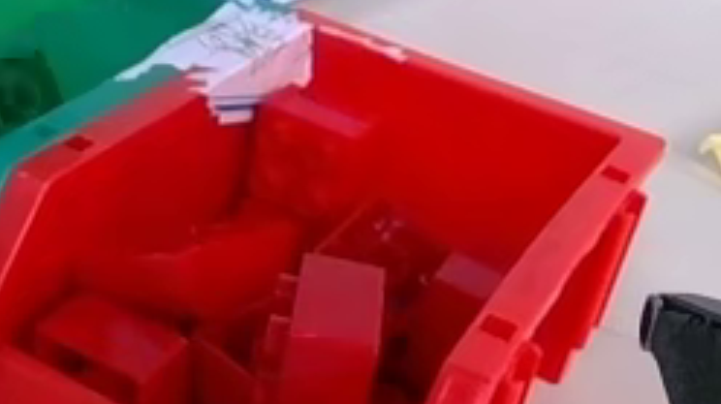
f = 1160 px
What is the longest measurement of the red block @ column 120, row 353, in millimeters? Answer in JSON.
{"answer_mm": 37}
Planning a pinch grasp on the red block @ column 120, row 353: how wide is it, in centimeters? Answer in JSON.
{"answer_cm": 2.0}
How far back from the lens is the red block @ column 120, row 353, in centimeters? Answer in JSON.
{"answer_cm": 25.9}
